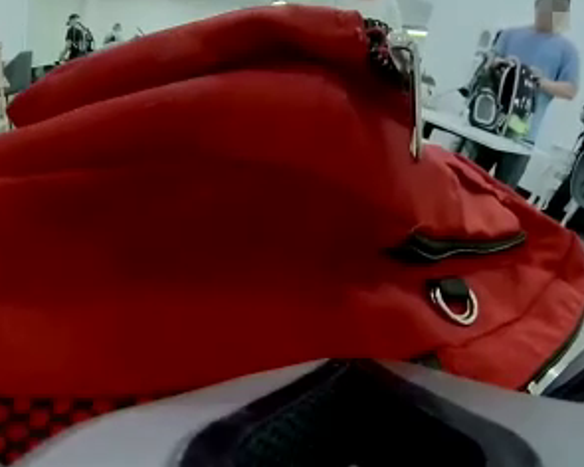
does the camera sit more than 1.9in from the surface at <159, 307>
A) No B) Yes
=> B
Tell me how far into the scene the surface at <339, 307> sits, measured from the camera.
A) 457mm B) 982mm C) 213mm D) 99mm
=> D
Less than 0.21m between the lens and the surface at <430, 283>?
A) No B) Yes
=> B
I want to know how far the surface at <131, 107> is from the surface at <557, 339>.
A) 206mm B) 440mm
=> A
